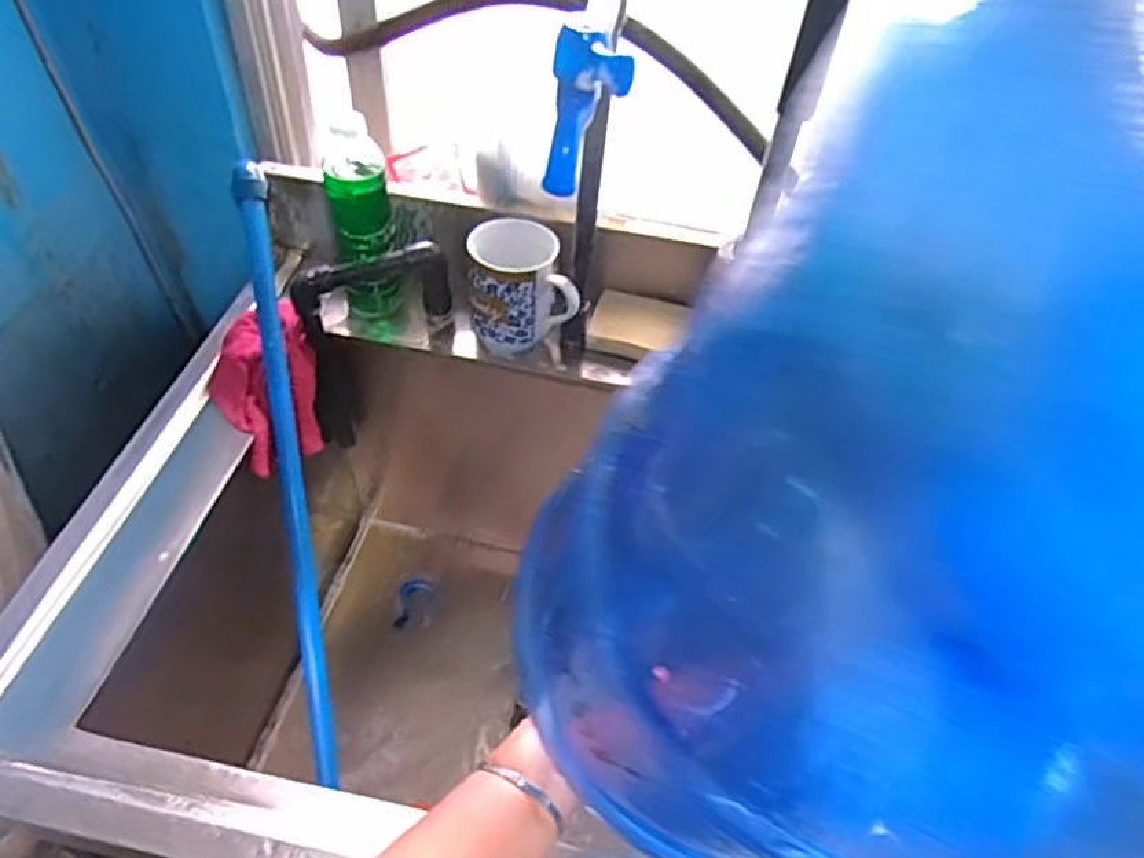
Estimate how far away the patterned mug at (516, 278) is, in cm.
79.2
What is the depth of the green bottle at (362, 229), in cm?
78.4
